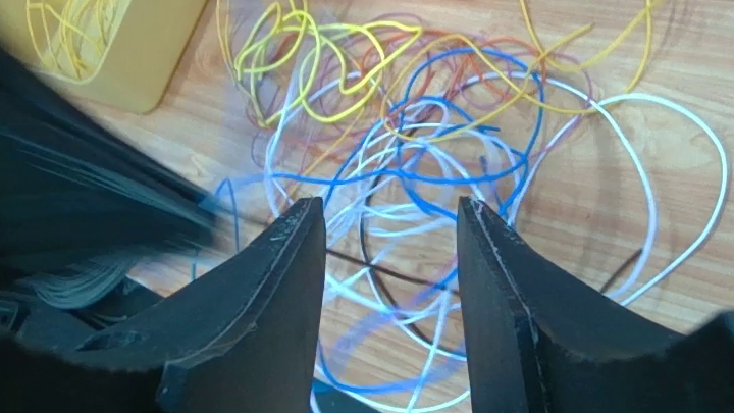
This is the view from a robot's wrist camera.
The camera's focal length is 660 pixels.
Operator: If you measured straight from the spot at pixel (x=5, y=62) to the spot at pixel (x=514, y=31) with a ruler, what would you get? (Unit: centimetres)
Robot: My estimate is 26.4 cm.
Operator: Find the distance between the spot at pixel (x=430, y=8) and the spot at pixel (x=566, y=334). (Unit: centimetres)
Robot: 35.1 cm
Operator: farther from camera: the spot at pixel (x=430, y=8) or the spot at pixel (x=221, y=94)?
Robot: It would be the spot at pixel (x=221, y=94).
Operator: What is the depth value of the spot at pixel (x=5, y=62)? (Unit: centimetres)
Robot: About 18.9 cm from the camera.
